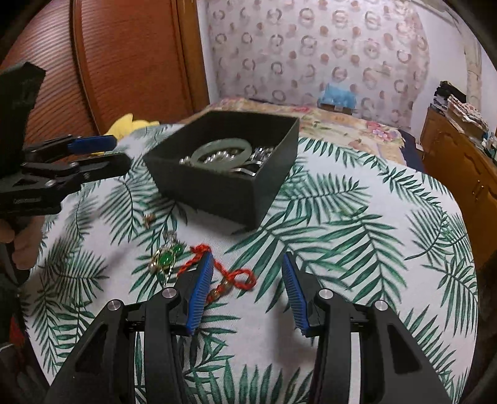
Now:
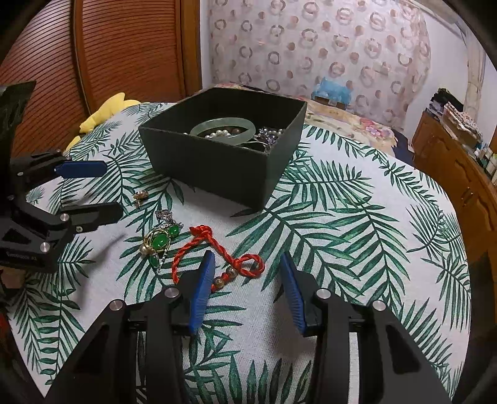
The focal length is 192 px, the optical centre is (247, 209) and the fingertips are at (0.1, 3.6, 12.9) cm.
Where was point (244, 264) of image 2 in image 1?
[239, 278]
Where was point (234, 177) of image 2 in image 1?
[229, 200]
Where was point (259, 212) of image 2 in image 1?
[255, 229]
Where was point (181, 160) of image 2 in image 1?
[182, 186]
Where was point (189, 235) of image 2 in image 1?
[192, 253]
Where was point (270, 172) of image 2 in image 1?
[262, 192]
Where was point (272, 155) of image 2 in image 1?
[262, 177]
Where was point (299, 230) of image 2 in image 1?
[292, 245]
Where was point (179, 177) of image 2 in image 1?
[183, 200]
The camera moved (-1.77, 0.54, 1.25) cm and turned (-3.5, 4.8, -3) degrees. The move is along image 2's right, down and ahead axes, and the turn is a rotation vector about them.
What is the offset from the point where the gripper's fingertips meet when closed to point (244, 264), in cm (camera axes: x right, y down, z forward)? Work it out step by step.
Same point in image 1: (239, 278)
Lens distortion: small
Corrected for the turn = (239, 278) rotated by (3.5, -4.8, 3) degrees = (220, 265)
Disparity in x = 220 - 244 = -24 px
Pixels from centre = 220 - 247 = -27 px
Depth = (focal length * move right - pixels from centre * move ahead) / disparity = (192 * (-1.77) - (-27) * 1.25) / (-24) = (-339.84 - (-33.75)) / (-24) = -306.09 / (-24) = 12.8 cm
Right of the camera = (x - centre x) * depth / focal length = (244 - 247) * 12.8 / 192 = -0.2 cm
Down from the camera = (y - centre y) * depth / focal length = (264 - 209) * 12.8 / 192 = 3.7 cm
From the fingertips = (right, down, depth) - fingertips = (-0.2, 3.7, 12.8) - (0.1, 3.6, 12.9) = (-0.3, 0.1, -0.1) cm
If I closed now, would that point be between the fingertips? yes
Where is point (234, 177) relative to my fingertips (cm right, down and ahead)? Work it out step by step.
Same point in image 1: (229, 200)
Lens distortion: small
Corrected for the turn = (229, 200) rotated by (3.5, -4.8, 3) degrees = (213, 187)
Disparity in x = 213 - 234 = -21 px
Pixels from centre = 213 - 247 = -34 px
Depth = (focal length * move right - pixels from centre * move ahead) / disparity = (192 * (-1.77) - (-34) * 1.25) / (-21) = (-339.84 - (-42.5)) / (-21) = -297.34 / (-21) = 14.2 cm
Right of the camera = (x - centre x) * depth / focal length = (234 - 247) * 14.2 / 192 = -1.0 cm
Down from the camera = (y - centre y) * depth / focal length = (177 - 209) * 14.2 / 192 = -2.4 cm
From the fingertips = (right, down, depth) - fingertips = (-1.0, -2.4, 14.2) - (0.1, 3.6, 12.9) = (-1.1, -6.0, 1.3) cm
If I closed now, would that point be between the fingertips? no
